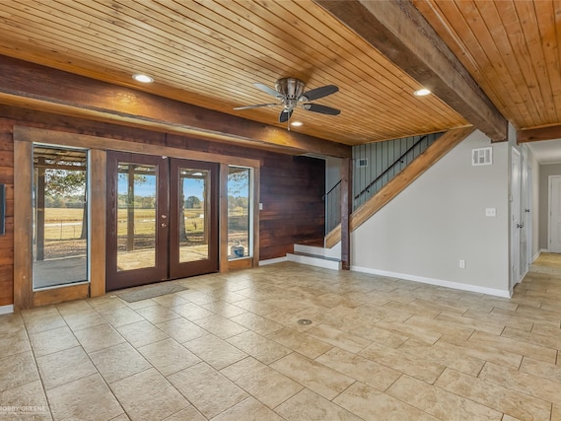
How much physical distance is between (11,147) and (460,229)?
6.55 m

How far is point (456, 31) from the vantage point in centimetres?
219

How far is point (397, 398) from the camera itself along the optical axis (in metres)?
2.15

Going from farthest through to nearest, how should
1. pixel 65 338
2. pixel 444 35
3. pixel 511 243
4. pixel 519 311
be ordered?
1. pixel 511 243
2. pixel 519 311
3. pixel 65 338
4. pixel 444 35

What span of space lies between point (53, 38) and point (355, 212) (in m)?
5.25

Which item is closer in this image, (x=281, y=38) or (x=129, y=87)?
(x=281, y=38)

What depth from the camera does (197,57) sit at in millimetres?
2661

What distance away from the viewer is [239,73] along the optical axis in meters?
2.95

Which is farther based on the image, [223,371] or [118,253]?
[118,253]

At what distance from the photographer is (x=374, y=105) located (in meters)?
3.86

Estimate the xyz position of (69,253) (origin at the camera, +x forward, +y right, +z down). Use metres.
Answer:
(4.80, -3.24, 0.67)

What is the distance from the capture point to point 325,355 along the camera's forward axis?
278 centimetres

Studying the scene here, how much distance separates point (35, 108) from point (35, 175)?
916 millimetres

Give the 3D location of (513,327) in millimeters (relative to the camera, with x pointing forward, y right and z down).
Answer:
(3331, 2604, 1312)

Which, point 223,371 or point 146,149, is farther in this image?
point 146,149

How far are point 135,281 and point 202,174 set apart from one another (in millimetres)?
2245

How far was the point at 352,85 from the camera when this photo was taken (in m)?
3.17

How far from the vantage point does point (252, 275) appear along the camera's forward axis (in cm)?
594

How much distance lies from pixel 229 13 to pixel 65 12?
1.08 metres

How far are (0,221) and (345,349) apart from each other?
14.5ft

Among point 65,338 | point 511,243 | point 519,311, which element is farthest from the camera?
point 511,243

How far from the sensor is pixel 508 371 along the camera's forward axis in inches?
97.3

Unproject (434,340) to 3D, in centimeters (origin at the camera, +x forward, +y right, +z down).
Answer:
(306, 157, 132)
